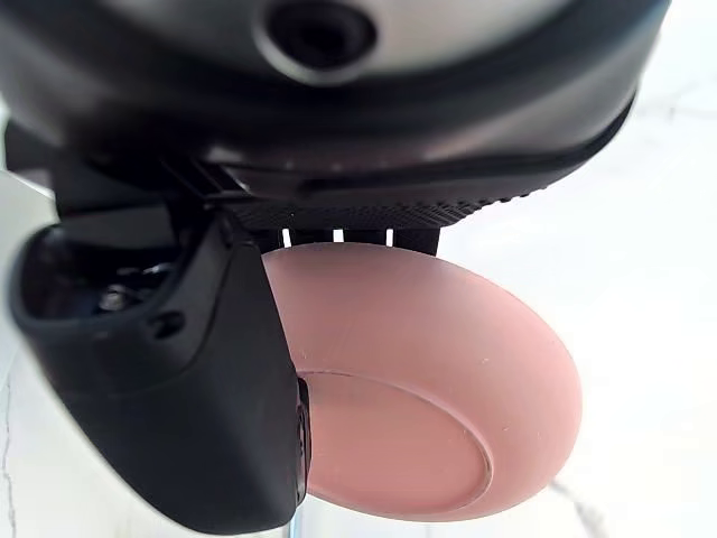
Looking through the camera, the spot at (328, 299) is about 101 mm away.
Seen from the camera, the spot at (502, 193) lies at a depth of 62 mm.
Relative to the camera, the spot at (270, 464) sits at a depth of 75 mm.
In camera coordinates, the spot at (530, 471) has a depth of 115 mm.
The photo places the spot at (167, 401) at a depth of 54 mm.
Along the camera's viewing axis, the spot at (247, 176) is 52 mm out.
The vector from the spot at (328, 299) to the spot at (502, 193) has a length of 57 mm.
